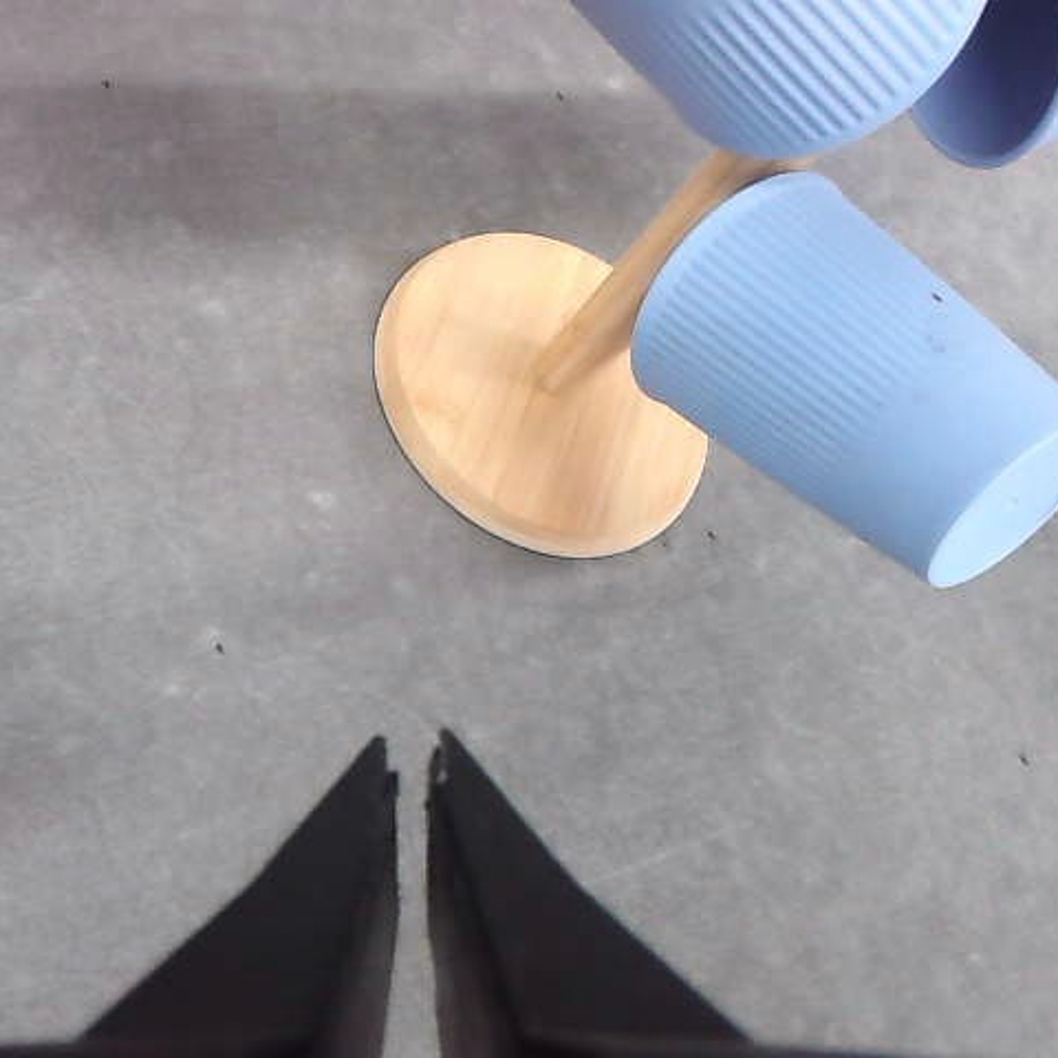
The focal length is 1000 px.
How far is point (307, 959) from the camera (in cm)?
7.9
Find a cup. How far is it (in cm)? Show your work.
Position in the image: (796, 331)
Edges: (686, 241), (1026, 539)
Span in the image = sqrt((1026 - 686)**2 + (539 - 241)**2) = 452 px
Actual span ~ 12.0 cm
Depth = focal length * actual span / span in the image = 1000 * 12.0 / 452 = 26.5 cm
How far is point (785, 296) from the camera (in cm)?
26.4
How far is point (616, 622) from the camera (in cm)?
39.7
